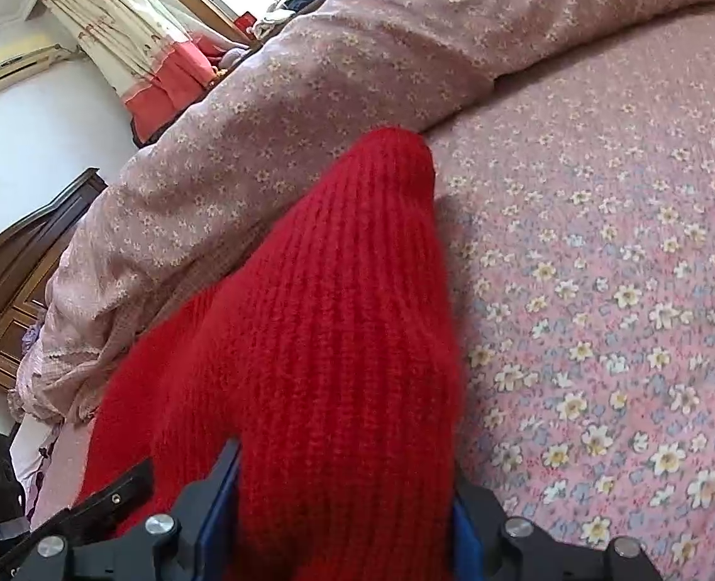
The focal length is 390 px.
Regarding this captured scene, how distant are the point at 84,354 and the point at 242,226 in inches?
13.90

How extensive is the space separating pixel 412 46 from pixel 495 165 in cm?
13.6

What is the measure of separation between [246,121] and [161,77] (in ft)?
7.371

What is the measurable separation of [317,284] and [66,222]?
1961 mm

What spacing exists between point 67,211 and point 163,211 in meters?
1.693

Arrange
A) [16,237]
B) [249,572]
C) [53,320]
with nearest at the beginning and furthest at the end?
[249,572], [53,320], [16,237]

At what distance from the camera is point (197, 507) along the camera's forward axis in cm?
7.2

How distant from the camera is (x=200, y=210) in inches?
13.90

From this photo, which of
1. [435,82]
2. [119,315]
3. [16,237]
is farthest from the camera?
[16,237]

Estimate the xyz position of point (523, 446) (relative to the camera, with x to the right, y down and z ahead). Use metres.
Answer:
(0.061, 0.054, 0.122)

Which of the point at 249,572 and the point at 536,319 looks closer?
the point at 249,572

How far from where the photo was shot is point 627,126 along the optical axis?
0.606ft

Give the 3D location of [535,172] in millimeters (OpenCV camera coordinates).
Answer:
(109, -76, 213)

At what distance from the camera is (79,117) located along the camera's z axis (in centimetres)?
174.1

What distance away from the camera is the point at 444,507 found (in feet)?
0.265

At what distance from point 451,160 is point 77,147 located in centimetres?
230.6

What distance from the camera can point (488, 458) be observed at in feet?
0.419

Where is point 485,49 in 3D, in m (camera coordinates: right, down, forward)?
(0.110, -0.212, 0.273)

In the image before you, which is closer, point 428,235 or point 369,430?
point 369,430

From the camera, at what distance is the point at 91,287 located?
0.429m

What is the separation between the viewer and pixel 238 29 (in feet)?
6.427

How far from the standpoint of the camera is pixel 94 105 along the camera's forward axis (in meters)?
1.855

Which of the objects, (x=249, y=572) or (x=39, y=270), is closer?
(x=249, y=572)
